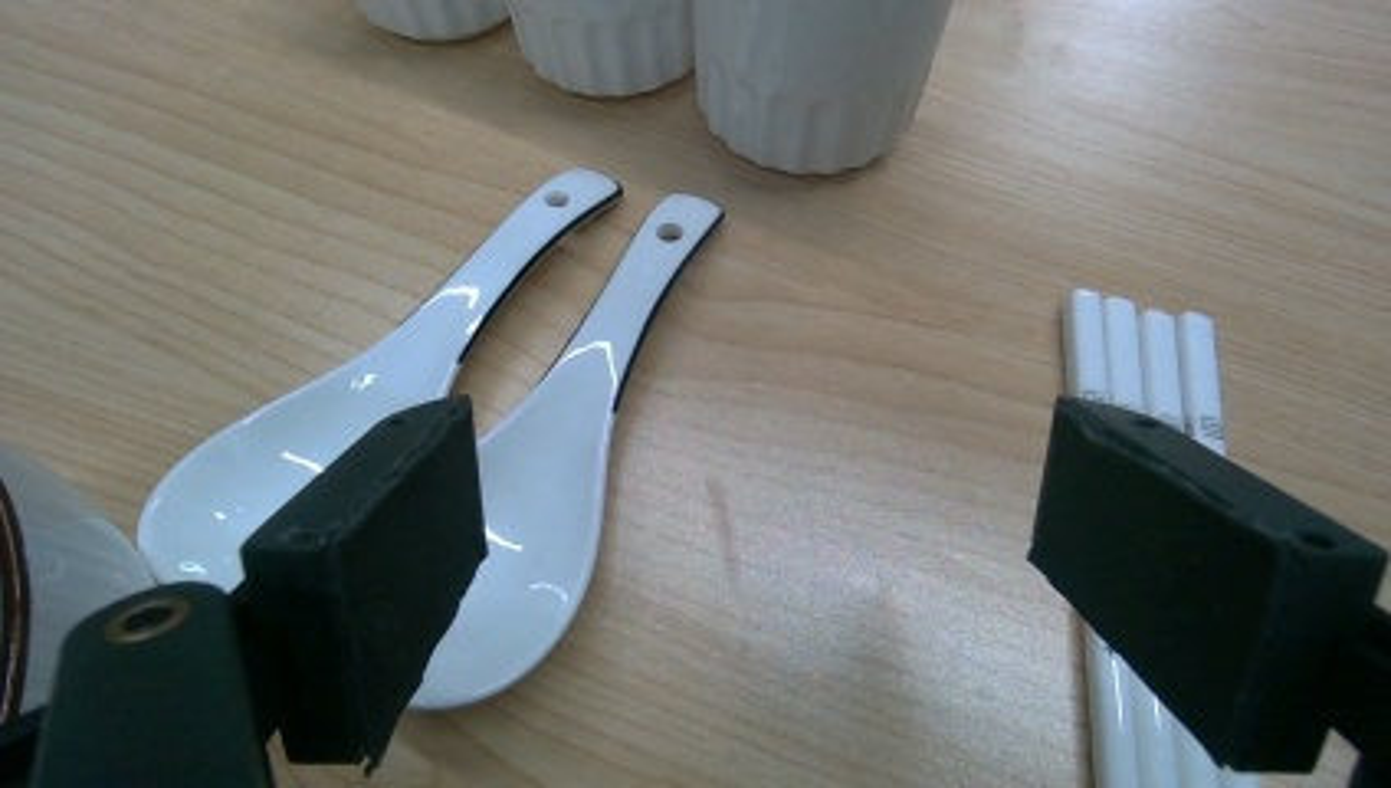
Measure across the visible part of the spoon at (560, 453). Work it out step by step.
Real size ≈ 2.6 cm
Edge pixels: (494, 430), (606, 470)
Apparent size = √((606 - 494)² + (470 - 430)²) = 119 px
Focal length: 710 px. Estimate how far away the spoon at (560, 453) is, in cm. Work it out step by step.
Depth = focal length × real size / apparent size = 710 × 2.6 / 119 = 15.5 cm
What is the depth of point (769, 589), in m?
0.14
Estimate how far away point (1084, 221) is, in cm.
18.8
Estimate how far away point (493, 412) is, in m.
0.17
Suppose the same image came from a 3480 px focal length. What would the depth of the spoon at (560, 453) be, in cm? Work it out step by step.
Depth = focal length × real size / apparent size = 3480 × 2.6 / 119 = 76.0 cm
